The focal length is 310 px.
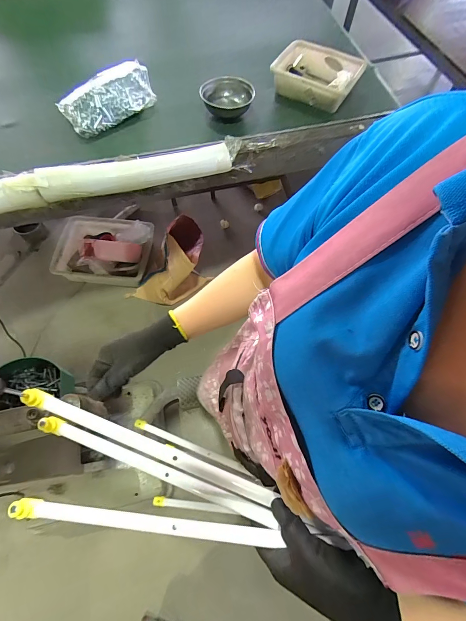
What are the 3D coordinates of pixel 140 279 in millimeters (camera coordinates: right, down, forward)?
(-501, -171, 1670)

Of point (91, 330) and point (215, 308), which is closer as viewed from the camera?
point (215, 308)

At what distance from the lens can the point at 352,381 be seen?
0.213m

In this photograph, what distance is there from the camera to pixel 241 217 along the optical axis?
1937 millimetres

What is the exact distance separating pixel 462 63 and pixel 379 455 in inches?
84.02

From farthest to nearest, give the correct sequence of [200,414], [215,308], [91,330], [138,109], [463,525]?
[91,330], [200,414], [138,109], [215,308], [463,525]

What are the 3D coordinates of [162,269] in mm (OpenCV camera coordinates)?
(-395, -227, 1712)

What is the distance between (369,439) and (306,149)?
2.911ft

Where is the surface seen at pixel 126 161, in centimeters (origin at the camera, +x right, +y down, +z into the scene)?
(-27.8, -39.0, 80.4)

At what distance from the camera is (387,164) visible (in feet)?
0.708

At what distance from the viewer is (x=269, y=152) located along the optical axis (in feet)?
2.831

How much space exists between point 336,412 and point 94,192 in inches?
32.74

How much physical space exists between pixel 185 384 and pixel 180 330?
3.082 feet

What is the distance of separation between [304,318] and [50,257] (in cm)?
181.1

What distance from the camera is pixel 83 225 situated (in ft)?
5.849

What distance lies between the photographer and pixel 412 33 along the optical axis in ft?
6.219

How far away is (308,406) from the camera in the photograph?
22.5 cm

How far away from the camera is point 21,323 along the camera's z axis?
4.963ft

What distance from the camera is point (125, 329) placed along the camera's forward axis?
176.9 centimetres

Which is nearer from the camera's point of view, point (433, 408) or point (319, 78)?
point (433, 408)

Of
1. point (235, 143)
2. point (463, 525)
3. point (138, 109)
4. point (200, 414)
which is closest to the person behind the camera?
point (463, 525)

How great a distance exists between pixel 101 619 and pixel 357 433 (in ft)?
5.772

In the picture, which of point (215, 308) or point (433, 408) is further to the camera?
point (215, 308)
